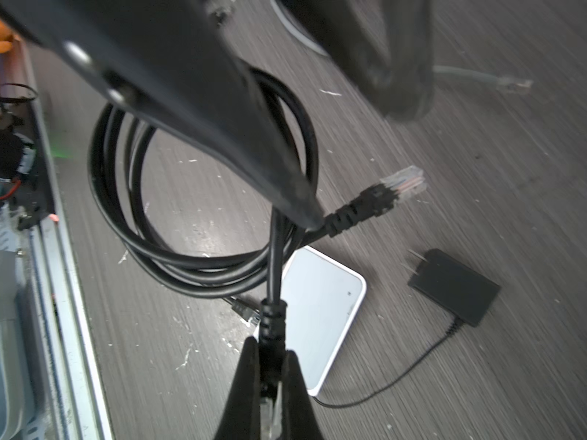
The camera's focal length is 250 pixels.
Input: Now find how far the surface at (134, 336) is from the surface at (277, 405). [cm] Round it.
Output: The Euclidean distance from the surface at (277, 405) to the surface at (134, 336) measures 29 centimetres.
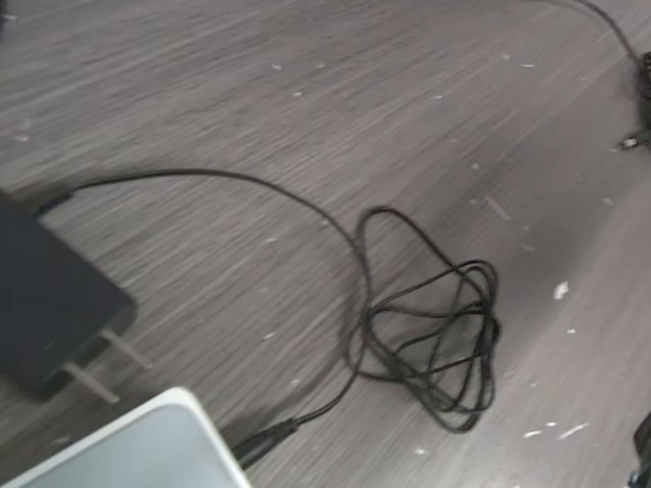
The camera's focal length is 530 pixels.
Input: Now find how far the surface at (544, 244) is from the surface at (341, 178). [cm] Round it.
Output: The Euclidean distance from the surface at (341, 178) to the surface at (544, 244) measures 12 centimetres.
